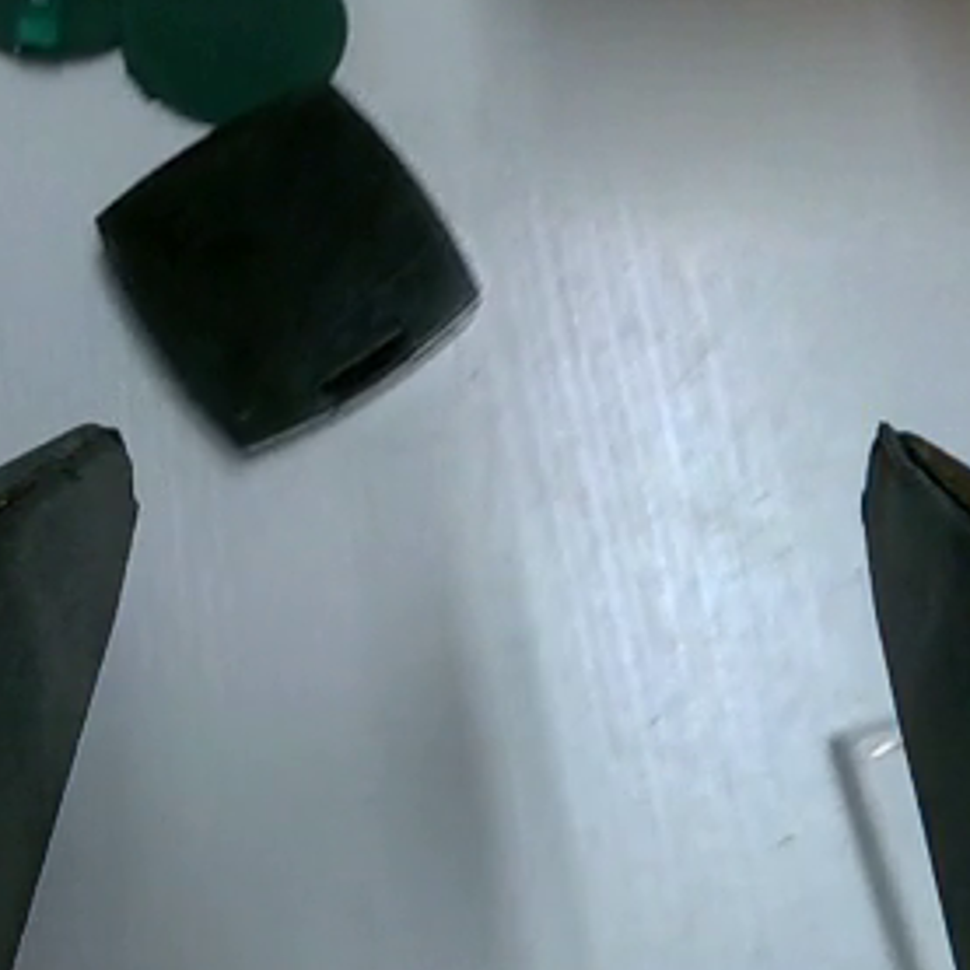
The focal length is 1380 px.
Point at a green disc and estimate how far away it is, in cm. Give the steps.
Location: (239, 26)
Edge pixels: (127, 19), (344, 19)
Apparent span = 344 − 127 = 217 px
True span ≈ 5.0 cm
Depth = focal length × true span ÷ apparent span = 1380 × 5.0 ÷ 217 = 31.8 cm
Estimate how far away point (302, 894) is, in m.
0.287
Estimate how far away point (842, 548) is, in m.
0.315
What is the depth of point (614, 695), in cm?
30.3
